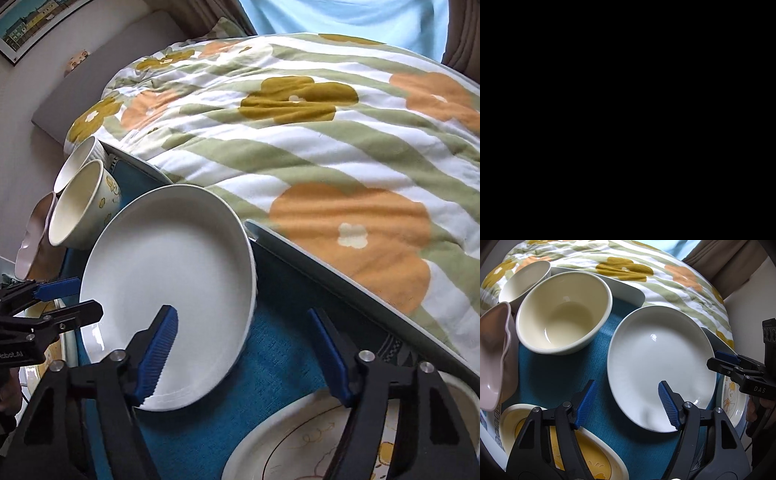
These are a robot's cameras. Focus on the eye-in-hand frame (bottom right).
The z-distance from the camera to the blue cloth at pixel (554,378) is 12.5 centimetres.
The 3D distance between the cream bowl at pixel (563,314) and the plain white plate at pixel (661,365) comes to 16.4 centimetres.
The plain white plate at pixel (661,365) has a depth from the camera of 15.5 centimetres.
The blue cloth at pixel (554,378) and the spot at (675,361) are 17.4 centimetres apart.
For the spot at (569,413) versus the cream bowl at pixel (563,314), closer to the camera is the spot at (569,413).
